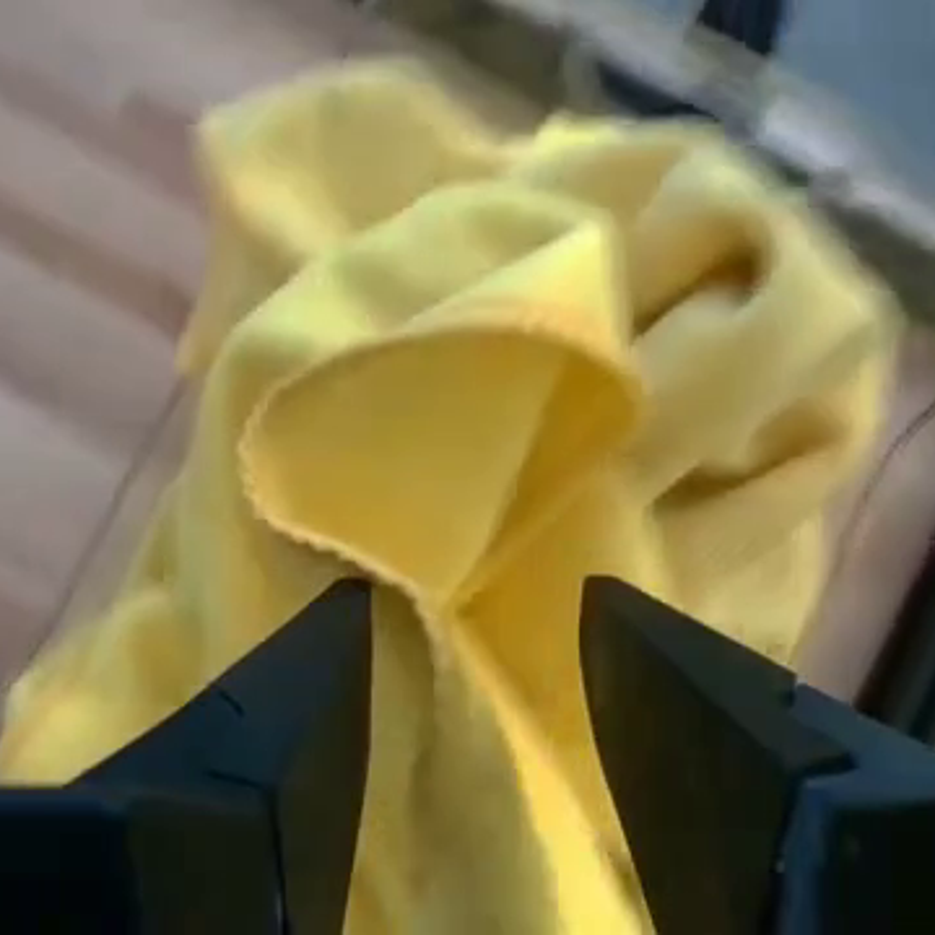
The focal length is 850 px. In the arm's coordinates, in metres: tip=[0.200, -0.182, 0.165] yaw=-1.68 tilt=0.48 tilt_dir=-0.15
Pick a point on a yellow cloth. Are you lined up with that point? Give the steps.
Yellow cloth: pixel (440, 442)
Going straight down, the gripper lands at: (429, 588)
Error right in the image ≈ -0.005 m
Error up in the image ≈ 0.027 m
Image right, in the arm's axes = (cos(yaw), sin(yaw)) = (cos(-1.68), sin(-1.68)) = (-0.109, -0.994)
Image up, in the arm's axes = (-sin(yaw), cos(yaw)) = (0.994, -0.109)
Move = error right × image right + error up × image up = -0.005 × (-0.109, -0.994) + 0.027 × (0.994, -0.109) = (0.027, 0.002) m
Target = tip + move = (0.200, -0.182) + (0.027, 0.002) = (0.227, -0.180) m
Length of the move = √(0.027² + 0.002²) = 0.027 m
Lined up (within 0.02 m)? 0.027 ≥ 0.02, so no
